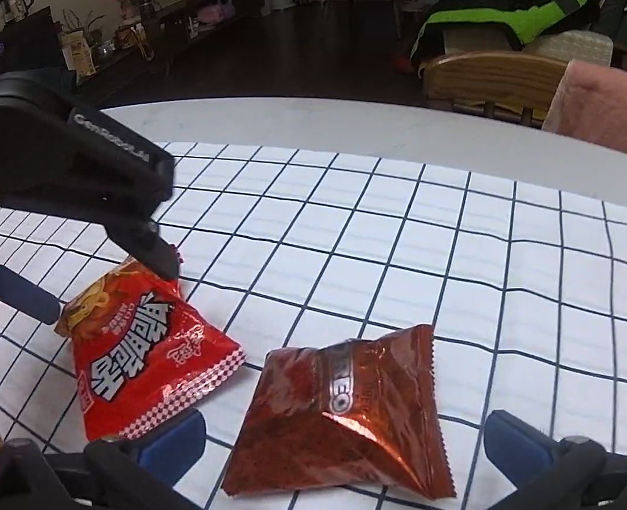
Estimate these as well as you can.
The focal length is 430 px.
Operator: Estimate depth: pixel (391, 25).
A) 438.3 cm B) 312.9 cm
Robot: B) 312.9 cm
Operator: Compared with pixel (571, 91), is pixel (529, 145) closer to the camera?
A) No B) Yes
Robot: B) Yes
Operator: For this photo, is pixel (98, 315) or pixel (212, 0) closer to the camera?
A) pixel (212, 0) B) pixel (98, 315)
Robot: B) pixel (98, 315)
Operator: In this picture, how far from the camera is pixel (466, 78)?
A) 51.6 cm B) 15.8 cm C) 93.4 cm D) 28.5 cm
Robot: A) 51.6 cm
